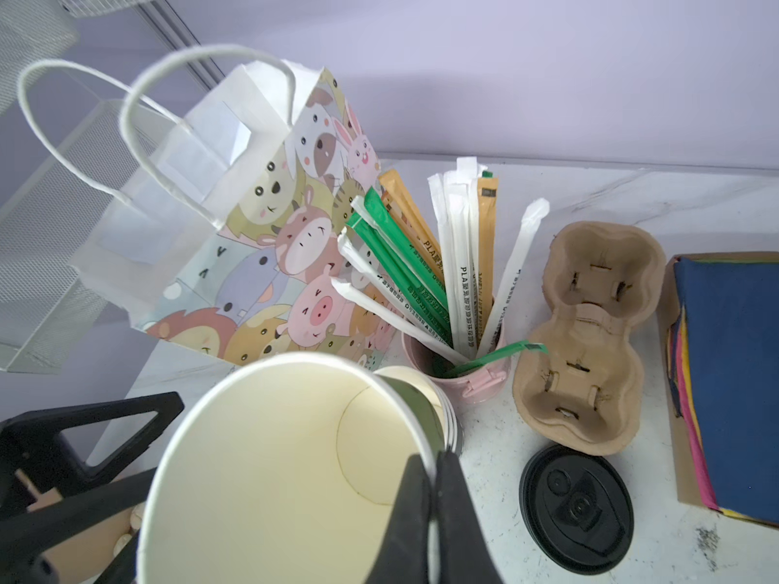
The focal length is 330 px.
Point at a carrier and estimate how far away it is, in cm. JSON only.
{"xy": [583, 324], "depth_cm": 32.0}
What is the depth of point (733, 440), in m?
0.259
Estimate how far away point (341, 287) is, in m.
0.263
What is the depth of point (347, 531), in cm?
14.3
